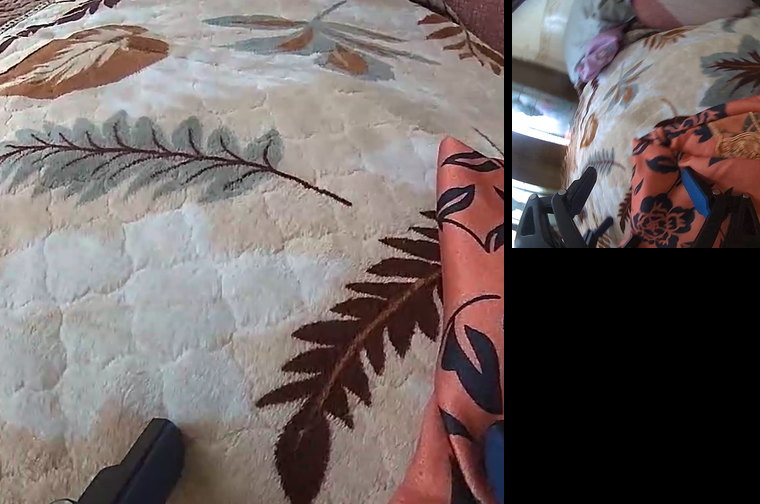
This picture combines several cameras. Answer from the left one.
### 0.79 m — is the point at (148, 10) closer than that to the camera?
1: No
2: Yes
2

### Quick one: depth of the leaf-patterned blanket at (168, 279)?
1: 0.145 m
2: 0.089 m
1

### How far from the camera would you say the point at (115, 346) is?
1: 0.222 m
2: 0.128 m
2

